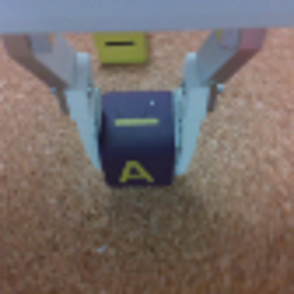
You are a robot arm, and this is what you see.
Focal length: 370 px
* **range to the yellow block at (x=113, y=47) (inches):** 10
